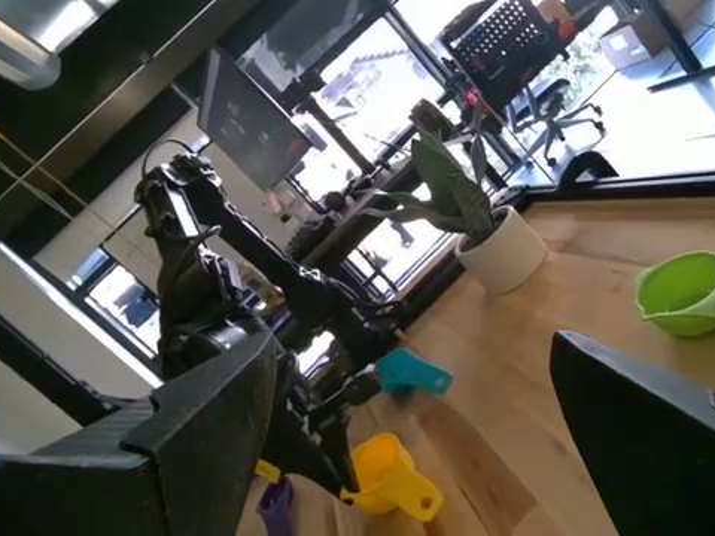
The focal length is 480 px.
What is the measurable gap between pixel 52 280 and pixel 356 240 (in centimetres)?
333.9

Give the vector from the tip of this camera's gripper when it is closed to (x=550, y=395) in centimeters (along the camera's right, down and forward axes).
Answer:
(15.4, 9.2, 30.7)

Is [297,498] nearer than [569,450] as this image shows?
No

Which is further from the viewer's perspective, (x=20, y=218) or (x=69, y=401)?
(x=20, y=218)

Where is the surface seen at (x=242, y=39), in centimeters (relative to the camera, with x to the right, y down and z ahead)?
(-85.8, -170.6, 362.7)

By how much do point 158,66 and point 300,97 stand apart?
102.34 inches

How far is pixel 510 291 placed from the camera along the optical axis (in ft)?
2.031

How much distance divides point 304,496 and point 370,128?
3285 mm

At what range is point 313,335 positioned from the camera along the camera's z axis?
0.772 metres

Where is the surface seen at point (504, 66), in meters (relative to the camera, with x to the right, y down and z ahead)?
(0.703, -0.966, 2.288)

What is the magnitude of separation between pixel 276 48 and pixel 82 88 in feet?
4.706

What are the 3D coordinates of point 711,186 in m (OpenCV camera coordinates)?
(0.341, -0.078, 0.452)

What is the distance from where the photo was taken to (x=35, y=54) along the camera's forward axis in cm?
275.5

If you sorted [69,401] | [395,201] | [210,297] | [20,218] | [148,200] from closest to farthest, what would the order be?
[210,297] → [148,200] → [395,201] → [69,401] → [20,218]

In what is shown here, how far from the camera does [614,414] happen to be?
82 mm

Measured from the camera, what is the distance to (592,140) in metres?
3.390

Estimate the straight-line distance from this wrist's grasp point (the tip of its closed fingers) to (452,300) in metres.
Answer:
0.642

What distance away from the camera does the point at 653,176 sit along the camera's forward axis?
545 mm

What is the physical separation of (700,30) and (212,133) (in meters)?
3.485

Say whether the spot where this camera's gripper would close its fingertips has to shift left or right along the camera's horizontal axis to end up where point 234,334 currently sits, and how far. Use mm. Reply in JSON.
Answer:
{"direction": "left", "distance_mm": 122}

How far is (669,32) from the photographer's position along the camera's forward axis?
9.886ft

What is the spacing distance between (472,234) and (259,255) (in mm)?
307

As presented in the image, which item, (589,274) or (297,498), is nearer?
(589,274)

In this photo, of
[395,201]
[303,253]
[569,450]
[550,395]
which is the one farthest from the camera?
[303,253]

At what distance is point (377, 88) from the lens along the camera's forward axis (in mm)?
3569

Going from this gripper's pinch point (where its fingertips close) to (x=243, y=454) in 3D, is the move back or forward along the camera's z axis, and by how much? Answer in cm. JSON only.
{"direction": "back", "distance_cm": 2.2}

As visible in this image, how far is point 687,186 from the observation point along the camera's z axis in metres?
0.480
